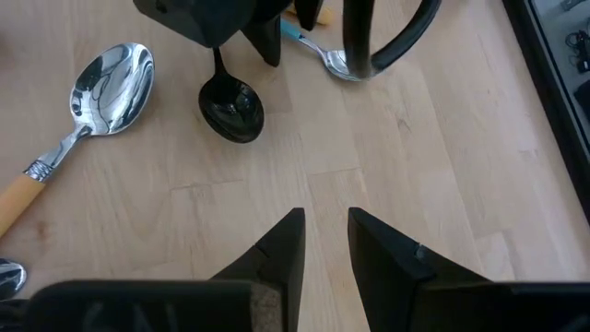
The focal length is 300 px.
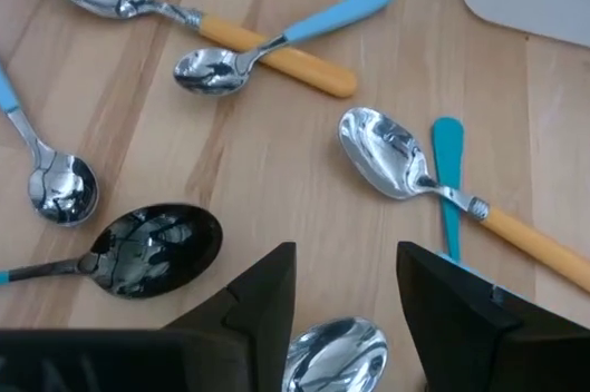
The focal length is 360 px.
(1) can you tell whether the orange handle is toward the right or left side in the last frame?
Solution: right
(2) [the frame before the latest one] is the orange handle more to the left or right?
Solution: left
